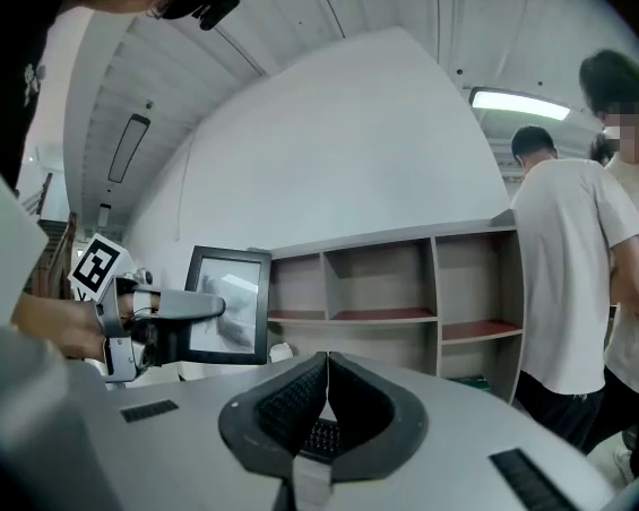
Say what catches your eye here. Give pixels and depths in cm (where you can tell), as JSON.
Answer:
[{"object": "keyboard", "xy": [321, 438]}, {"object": "shelf", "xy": [397, 282], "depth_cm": 52.7}, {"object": "person", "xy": [567, 289]}]

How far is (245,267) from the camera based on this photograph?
0.230m

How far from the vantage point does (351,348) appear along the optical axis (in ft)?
1.855

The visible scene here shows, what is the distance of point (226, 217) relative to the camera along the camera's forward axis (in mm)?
919

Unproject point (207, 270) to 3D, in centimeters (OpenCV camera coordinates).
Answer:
(-15.1, 1.9, 20.8)

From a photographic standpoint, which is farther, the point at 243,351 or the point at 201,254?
the point at 201,254

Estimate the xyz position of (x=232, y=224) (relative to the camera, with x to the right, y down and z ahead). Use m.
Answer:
(-0.481, -0.176, 0.890)

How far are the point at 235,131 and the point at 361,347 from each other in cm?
149.8

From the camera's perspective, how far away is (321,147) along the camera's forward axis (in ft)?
2.310

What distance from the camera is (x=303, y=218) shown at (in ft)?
2.301

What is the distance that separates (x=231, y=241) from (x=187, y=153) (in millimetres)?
1385

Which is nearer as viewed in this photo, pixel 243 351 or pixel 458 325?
pixel 243 351

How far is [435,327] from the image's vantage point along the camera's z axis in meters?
0.373

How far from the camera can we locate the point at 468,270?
0.436 m

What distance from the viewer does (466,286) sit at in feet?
1.423

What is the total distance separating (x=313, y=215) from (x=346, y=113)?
524mm

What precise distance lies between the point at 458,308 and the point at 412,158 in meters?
0.549

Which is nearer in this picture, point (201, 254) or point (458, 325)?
point (201, 254)
